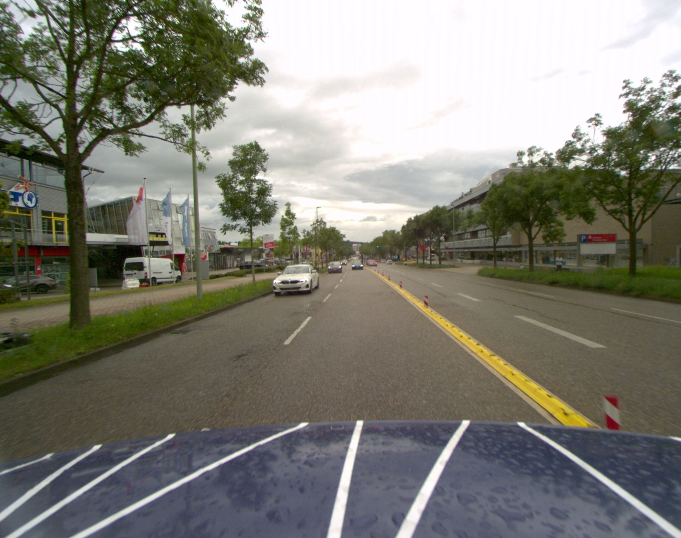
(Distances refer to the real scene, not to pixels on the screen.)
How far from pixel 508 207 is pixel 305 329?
2265 cm

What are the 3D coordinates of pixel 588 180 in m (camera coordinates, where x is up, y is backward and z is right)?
(3.96, -13.27, 11.14)

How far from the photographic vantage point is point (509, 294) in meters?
13.5

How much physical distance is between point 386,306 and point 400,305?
20.5 inches

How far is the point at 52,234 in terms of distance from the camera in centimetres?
3376

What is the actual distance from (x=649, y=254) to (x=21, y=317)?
44.1 metres

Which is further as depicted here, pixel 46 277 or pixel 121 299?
pixel 46 277

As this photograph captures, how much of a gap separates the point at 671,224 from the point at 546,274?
67.4 feet

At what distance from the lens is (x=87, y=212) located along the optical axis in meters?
33.3

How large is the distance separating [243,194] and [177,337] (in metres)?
9.93

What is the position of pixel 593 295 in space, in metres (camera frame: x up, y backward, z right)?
(-1.11, -12.32, 10.49)

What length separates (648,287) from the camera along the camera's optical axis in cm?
1152

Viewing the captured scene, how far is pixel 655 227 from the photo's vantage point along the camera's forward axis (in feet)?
92.6

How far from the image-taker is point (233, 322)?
9544mm

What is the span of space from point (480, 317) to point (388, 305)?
329 centimetres

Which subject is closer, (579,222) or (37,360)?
(37,360)

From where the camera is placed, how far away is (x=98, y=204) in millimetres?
43407

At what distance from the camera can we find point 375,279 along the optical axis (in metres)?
23.5

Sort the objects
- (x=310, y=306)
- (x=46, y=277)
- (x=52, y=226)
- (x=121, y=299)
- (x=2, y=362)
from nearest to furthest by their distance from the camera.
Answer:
1. (x=2, y=362)
2. (x=310, y=306)
3. (x=121, y=299)
4. (x=46, y=277)
5. (x=52, y=226)

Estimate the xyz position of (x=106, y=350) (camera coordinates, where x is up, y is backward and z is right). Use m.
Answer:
(-1.55, -6.36, -4.44)

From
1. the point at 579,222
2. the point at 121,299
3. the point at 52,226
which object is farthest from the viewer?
the point at 579,222

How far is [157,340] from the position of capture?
759cm

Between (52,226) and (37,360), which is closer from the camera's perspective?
(37,360)
